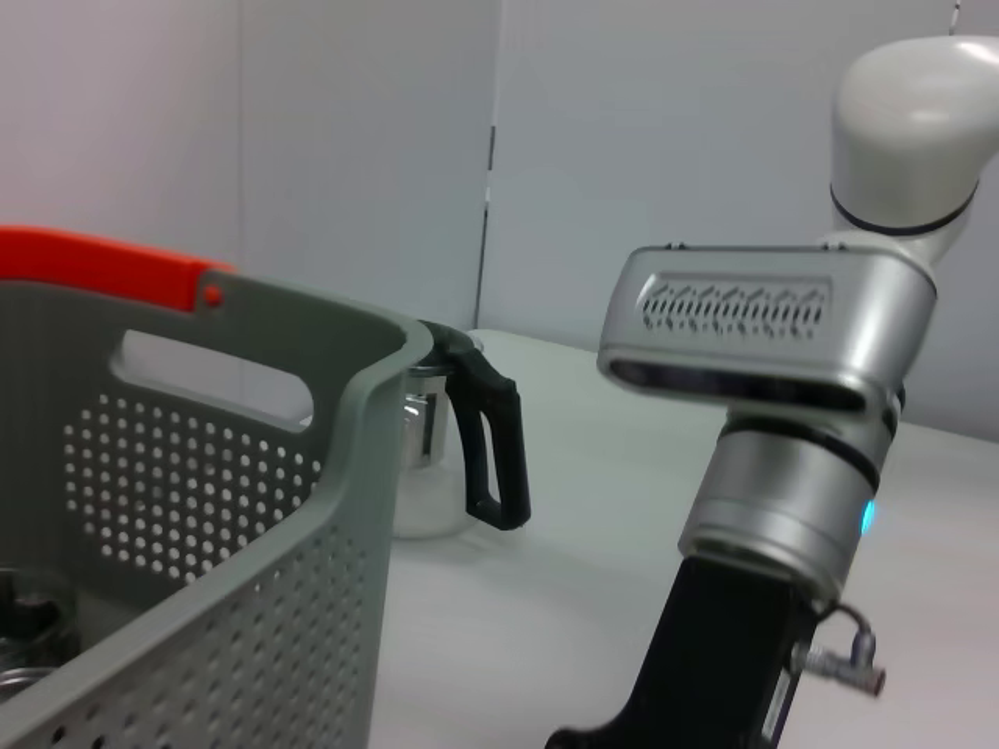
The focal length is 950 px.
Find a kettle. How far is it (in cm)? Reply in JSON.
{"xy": [439, 503], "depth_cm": 61.4}
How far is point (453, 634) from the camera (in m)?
0.50
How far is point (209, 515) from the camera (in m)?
0.44
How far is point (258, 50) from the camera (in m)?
0.61
